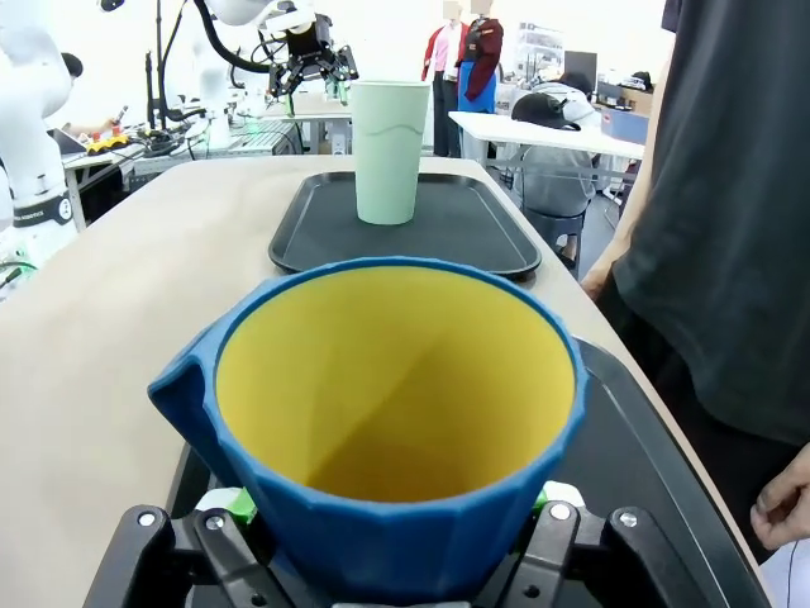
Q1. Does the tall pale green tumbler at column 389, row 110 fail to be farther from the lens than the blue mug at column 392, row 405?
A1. No

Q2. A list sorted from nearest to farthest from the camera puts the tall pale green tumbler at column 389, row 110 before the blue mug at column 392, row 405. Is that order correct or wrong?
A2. Wrong

